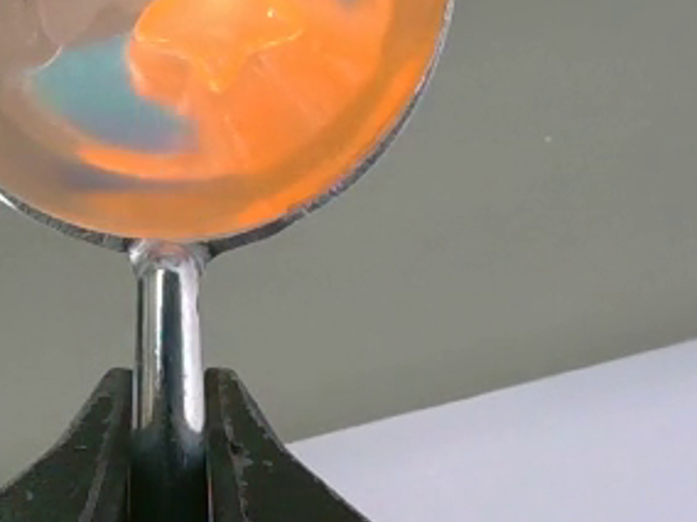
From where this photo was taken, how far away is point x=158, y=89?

It's 10.1 centimeters away.

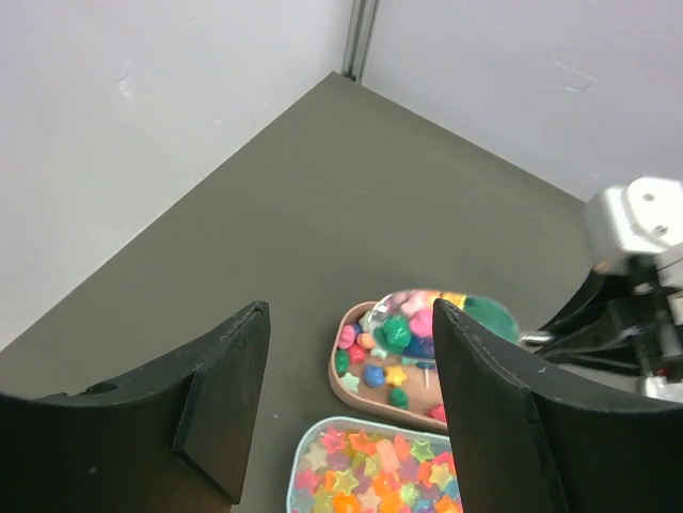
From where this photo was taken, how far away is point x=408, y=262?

It's 51.1 centimeters away.

